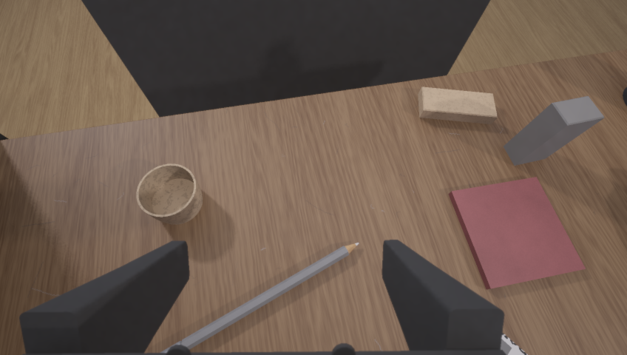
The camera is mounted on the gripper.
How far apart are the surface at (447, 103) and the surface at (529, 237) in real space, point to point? 12cm.
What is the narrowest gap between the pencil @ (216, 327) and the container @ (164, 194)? 7cm.
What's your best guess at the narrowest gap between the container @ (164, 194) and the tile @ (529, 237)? 18cm.
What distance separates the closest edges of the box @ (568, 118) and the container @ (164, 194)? 24cm.
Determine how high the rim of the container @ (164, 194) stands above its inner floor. 2cm.
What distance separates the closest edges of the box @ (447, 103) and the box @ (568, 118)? 2cm.
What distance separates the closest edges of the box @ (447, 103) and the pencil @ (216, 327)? 13cm.
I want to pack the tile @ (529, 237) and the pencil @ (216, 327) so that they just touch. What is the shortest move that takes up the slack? 8cm.
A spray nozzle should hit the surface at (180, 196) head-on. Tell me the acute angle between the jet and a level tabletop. 90°.
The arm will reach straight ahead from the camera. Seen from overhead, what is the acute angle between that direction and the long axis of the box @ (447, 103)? 89°.
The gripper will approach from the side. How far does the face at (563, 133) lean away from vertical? 0°.
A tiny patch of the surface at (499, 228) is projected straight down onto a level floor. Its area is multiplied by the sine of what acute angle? 90°.
